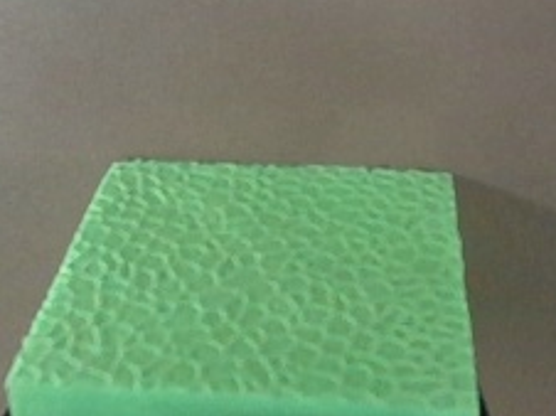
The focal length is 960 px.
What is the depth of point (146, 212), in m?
0.15
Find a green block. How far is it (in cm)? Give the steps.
Position in the image: (244, 375)
Edges: (11, 409), (478, 409)
Size in the image = 478 - 11 = 467 px
Real size ≈ 5.9 cm
Distance = focal length · real size / size in the image = 960 · 5.9 / 467 = 12.1 cm
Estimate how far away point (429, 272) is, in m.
0.14
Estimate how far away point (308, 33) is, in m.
0.16
